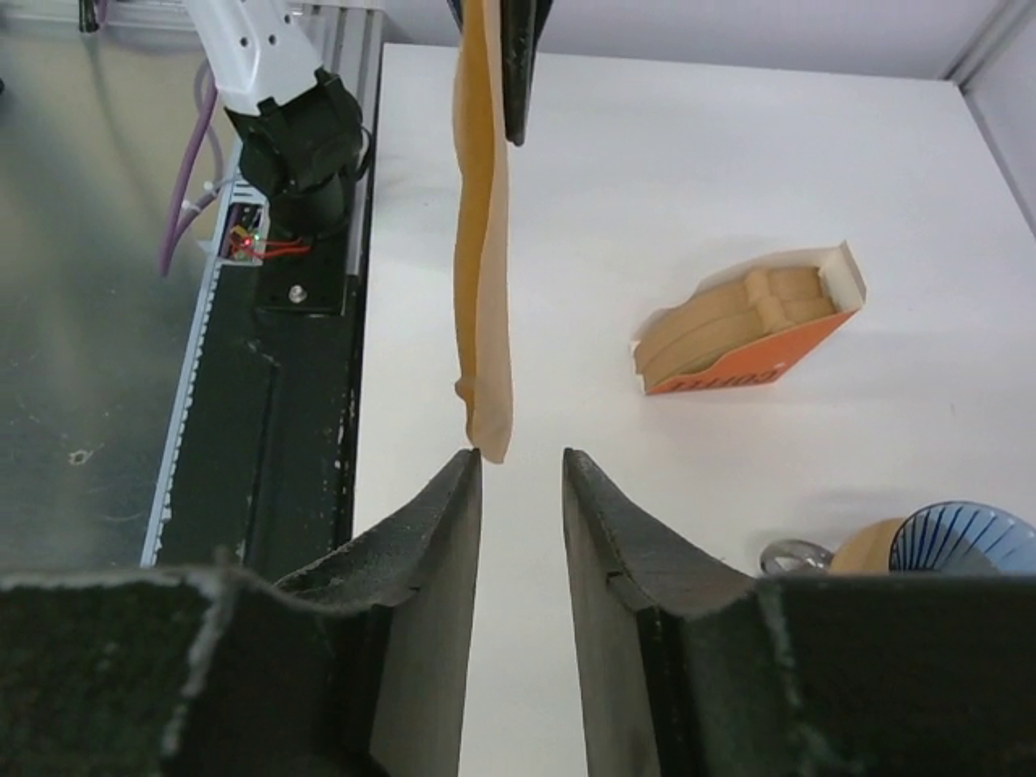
<question>Estimate the distance from the camera to the orange box. (Unit: centimeters) Tell me briefly.</question>
<answer>The depth of the orange box is 49.9 cm.</answer>
